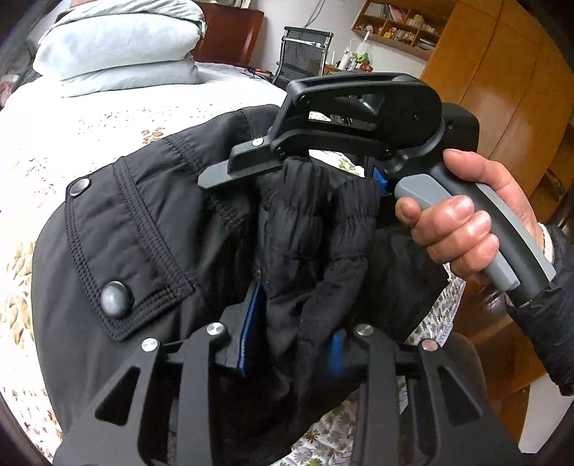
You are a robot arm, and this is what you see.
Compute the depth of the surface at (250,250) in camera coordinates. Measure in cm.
It's about 13.6 cm away.
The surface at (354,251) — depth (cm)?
About 8.8 cm from the camera.
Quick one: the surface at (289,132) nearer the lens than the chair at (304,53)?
Yep
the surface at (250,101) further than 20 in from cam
Yep
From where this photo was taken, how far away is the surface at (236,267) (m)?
Maybe 0.132 m.
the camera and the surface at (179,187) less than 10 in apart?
Yep
